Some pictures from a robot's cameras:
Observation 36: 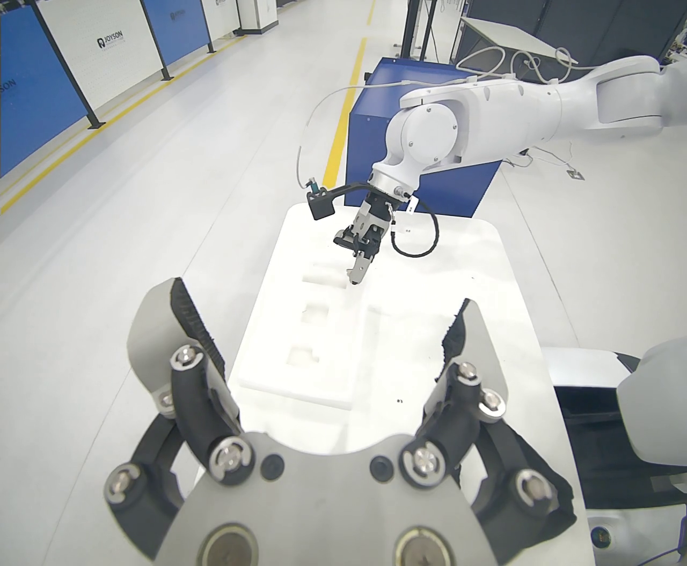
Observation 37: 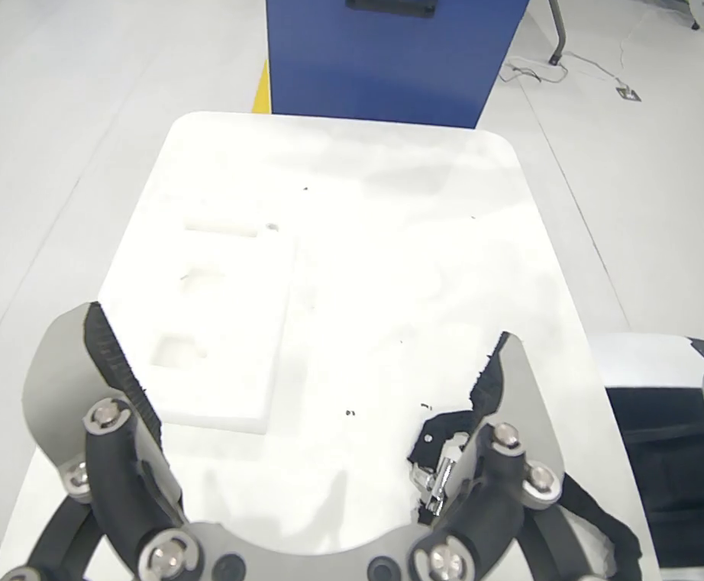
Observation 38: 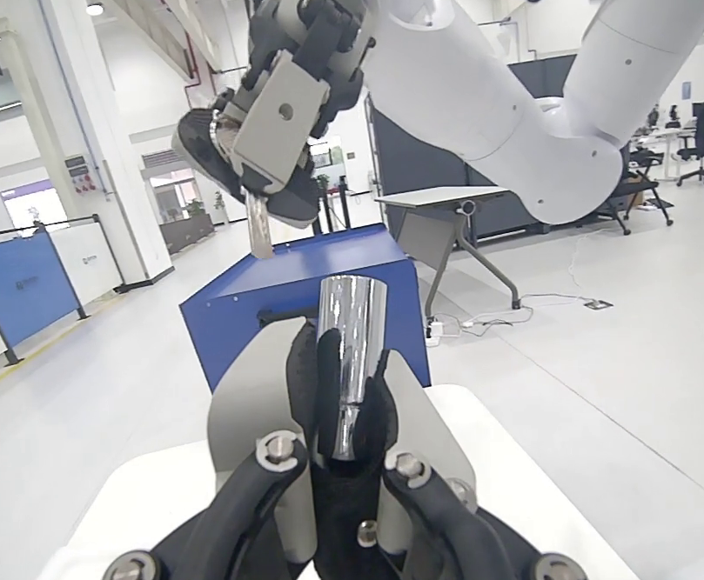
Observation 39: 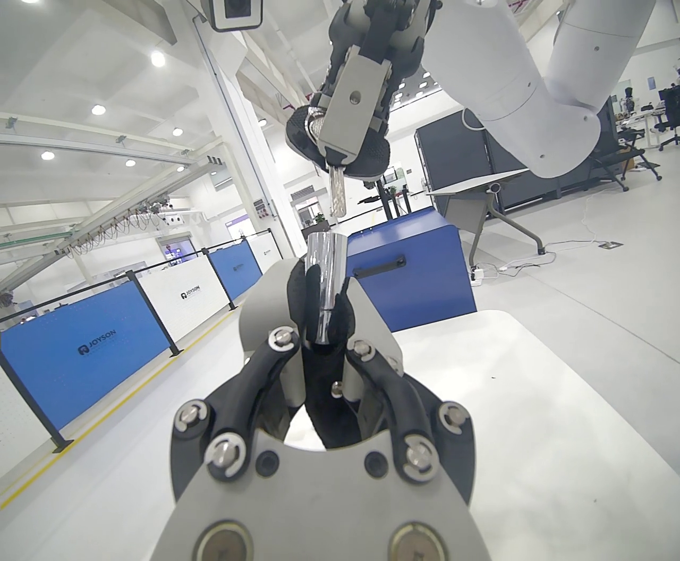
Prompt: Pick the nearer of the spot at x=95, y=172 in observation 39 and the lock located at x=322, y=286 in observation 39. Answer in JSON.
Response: {"estimate": "lock located at x=322, y=286 in observation 39"}

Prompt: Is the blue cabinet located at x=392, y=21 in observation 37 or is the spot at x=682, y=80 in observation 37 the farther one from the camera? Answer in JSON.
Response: {"estimate": "spot at x=682, y=80 in observation 37"}

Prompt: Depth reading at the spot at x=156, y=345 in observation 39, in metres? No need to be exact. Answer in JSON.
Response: {"estimate_m": 3.3}

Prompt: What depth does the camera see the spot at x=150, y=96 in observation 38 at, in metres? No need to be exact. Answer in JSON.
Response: {"estimate_m": 6.7}

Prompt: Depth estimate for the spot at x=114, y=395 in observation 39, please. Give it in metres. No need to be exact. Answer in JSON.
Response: {"estimate_m": 2.7}

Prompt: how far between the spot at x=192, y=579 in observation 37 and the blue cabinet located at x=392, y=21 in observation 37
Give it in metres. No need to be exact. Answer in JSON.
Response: {"estimate_m": 0.7}

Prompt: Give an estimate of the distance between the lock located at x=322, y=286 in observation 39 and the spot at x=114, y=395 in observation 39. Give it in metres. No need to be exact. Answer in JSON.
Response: {"estimate_m": 3.7}

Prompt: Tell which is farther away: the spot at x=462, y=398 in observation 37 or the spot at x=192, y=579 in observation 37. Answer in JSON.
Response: {"estimate": "spot at x=462, y=398 in observation 37"}

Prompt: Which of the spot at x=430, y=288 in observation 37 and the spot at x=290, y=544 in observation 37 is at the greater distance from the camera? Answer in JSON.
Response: {"estimate": "spot at x=430, y=288 in observation 37"}

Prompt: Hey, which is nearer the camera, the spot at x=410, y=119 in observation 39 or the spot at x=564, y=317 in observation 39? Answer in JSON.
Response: {"estimate": "spot at x=564, y=317 in observation 39"}

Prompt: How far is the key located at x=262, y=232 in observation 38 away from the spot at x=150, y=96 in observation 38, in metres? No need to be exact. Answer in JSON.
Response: {"estimate_m": 7.8}

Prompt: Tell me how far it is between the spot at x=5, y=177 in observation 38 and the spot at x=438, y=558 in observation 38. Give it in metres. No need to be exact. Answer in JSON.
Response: {"estimate_m": 6.8}

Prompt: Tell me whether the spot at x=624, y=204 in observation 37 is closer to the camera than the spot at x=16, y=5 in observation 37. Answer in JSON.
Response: {"estimate": true}

